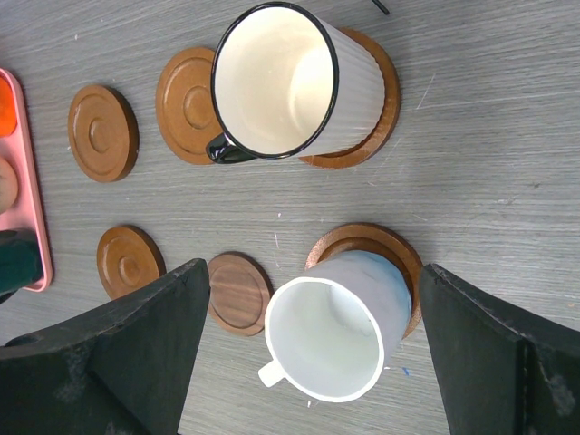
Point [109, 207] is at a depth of 49.6 cm.
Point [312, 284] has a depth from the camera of 30.3 cm.
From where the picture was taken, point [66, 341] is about 7.6 cm away.
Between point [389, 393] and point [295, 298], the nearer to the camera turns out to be point [295, 298].
